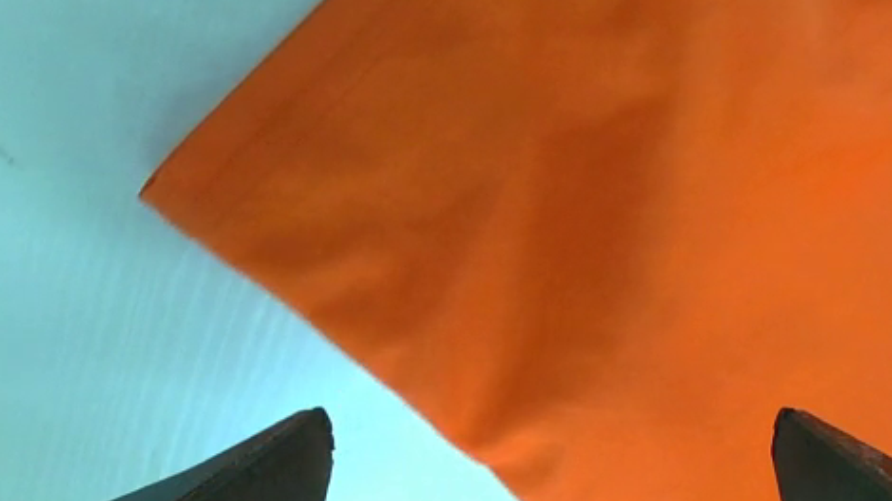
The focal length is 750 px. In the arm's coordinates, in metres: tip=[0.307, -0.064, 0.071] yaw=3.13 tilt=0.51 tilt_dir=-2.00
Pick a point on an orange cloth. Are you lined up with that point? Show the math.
Orange cloth: pixel (636, 162)
Spot straight below the gripper: (506, 316)
Gap right in the picture ≈ 0.036 m
Gap up in the picture ≈ 0.040 m
Picture right, in the arm's axes = (cos(yaw), sin(yaw)) = (cos(3.13), sin(3.13)) = (-1.000, 0.012)
Picture up, in the arm's axes = (-sin(yaw), cos(yaw)) = (-0.012, -1.000)
Move = gap right × picture right + gap up × picture up = 0.036 × (-1.000, 0.012) + 0.040 × (-0.012, -1.000) = (-0.036, -0.040) m
Target = tip + move = (0.307, -0.064) + (-0.036, -0.040) = (0.271, -0.104) m
Length of the move = √((-0.036)² + (-0.040)²) = 0.054 m
Lined up (within 0.02 m)? 0.054 ≥ 0.02, so no
